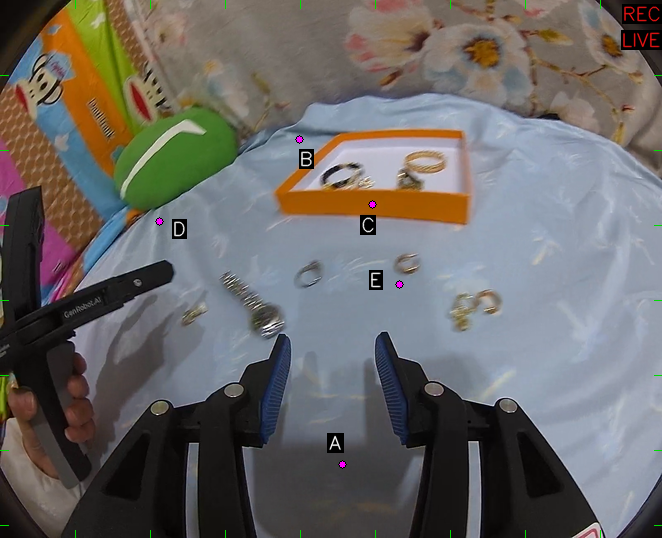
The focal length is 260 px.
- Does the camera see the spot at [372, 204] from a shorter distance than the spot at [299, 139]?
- Yes
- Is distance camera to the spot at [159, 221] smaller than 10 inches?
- No
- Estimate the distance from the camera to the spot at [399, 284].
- Roughly 7.1 inches
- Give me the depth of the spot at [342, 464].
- Roughly 4.1 inches
